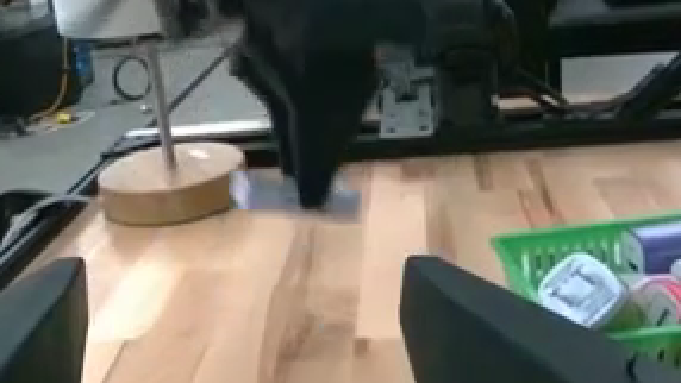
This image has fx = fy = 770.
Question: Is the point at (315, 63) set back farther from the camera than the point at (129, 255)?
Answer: No.

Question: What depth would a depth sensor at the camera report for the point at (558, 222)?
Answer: 59.1 cm.

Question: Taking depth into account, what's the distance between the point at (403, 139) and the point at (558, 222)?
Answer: 20.3 cm.

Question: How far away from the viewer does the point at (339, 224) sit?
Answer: 62.2 cm.

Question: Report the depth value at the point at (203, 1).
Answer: 36.4 cm.

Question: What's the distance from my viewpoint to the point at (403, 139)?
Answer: 75.6 cm.

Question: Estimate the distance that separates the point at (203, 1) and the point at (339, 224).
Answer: 29.0 cm.

